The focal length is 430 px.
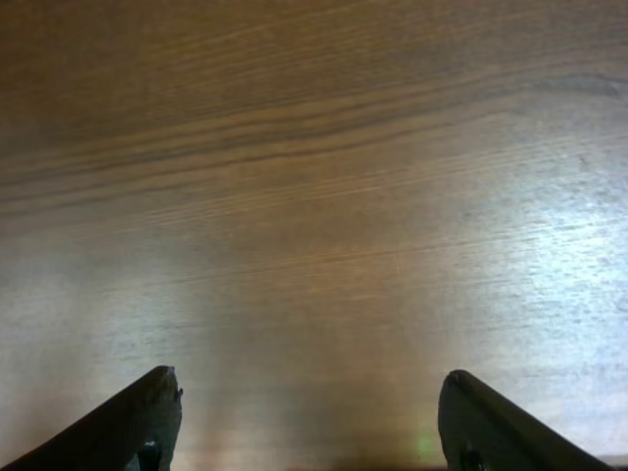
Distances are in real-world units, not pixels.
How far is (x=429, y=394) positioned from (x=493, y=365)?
5.4cm

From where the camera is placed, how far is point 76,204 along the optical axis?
10.69 inches

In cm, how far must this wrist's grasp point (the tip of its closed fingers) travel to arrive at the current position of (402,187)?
17.1

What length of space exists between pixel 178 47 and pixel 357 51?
0.303 feet

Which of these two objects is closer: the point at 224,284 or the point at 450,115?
the point at 450,115

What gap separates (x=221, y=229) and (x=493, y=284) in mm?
177

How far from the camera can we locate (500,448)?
68 mm

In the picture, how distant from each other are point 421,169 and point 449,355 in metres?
0.144

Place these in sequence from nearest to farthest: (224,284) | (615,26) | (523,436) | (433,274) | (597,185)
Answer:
1. (523,436)
2. (615,26)
3. (597,185)
4. (433,274)
5. (224,284)

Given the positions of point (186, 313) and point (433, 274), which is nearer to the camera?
point (433, 274)

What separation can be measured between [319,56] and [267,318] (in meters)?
0.179

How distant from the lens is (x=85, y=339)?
0.335 m

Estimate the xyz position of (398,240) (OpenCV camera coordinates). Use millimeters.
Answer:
(52, 3, 262)

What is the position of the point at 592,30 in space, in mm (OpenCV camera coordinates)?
(130, -95, 197)

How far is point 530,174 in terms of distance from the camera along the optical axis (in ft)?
0.768

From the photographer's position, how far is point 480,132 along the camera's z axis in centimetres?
22.5

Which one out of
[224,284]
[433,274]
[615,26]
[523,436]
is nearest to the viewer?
[523,436]

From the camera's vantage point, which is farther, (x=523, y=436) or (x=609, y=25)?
(x=609, y=25)

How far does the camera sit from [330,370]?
0.324 meters

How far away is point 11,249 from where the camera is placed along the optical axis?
295 mm

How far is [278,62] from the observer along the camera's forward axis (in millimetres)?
217

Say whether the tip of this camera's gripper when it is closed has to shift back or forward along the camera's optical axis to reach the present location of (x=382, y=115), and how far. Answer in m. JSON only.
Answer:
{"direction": "forward", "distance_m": 0.131}

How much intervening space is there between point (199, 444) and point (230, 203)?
0.254 m

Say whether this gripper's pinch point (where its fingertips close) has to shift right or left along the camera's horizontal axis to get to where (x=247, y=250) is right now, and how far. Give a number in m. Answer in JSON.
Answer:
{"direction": "left", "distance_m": 0.042}

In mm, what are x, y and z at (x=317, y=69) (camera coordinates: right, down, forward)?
(2, -85, 217)

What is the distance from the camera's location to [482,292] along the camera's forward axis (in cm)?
27.5

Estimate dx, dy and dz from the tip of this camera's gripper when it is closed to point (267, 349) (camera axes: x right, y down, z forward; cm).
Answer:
(-3.4, 5.2, 22.5)
